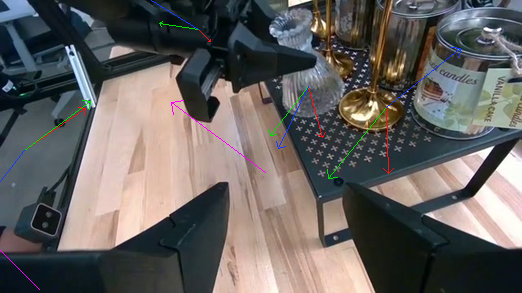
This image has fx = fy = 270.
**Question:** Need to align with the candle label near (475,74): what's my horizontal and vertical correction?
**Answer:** Right 151 millimetres and up 38 millimetres.

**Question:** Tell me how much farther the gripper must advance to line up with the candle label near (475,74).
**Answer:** About 114 millimetres.

